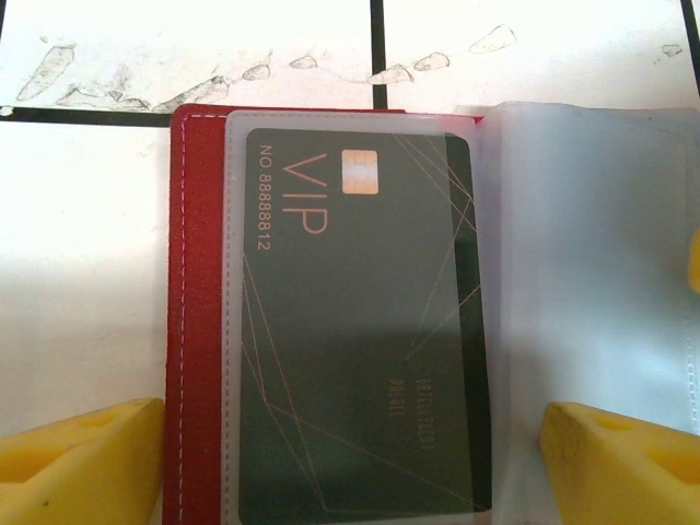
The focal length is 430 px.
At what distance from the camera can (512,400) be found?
0.312ft

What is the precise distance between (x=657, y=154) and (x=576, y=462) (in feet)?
0.264

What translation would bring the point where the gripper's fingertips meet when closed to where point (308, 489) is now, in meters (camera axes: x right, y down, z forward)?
(-0.009, 0.012, -0.006)

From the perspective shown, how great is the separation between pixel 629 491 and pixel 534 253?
0.052 meters

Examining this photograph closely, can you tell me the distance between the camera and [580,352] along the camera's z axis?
98 millimetres

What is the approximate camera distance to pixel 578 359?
0.098m

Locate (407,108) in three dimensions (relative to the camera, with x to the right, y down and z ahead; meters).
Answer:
(0.016, -0.043, 0.118)

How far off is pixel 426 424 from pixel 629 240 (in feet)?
0.221

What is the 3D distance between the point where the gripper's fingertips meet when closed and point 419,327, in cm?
2.5

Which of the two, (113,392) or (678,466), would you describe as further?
(113,392)

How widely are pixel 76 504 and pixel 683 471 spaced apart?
0.097 m

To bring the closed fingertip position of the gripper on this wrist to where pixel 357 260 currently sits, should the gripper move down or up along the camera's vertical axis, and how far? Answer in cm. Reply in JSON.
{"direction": "up", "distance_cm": 3.5}

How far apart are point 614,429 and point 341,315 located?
5.6 cm

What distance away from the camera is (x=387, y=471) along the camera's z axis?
90mm

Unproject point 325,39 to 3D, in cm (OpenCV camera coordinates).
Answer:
(-0.6, -6.3, 11.9)

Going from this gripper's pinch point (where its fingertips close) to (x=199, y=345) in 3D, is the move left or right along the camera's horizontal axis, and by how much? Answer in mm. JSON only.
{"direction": "left", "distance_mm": 33}

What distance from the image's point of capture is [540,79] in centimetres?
12.4

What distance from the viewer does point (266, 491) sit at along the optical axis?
87 mm

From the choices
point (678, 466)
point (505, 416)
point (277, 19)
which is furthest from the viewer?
point (277, 19)

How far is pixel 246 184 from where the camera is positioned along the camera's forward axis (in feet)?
0.323

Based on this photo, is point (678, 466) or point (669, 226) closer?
point (678, 466)

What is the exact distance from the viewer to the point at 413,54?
4.79 inches

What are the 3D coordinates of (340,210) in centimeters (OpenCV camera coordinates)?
(-0.2, -1.2, 9.9)

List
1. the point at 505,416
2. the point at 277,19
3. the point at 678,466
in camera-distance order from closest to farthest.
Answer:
the point at 678,466, the point at 505,416, the point at 277,19

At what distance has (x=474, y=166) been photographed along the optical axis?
106 millimetres

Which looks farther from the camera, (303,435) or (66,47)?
(66,47)

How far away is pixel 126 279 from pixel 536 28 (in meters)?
0.134
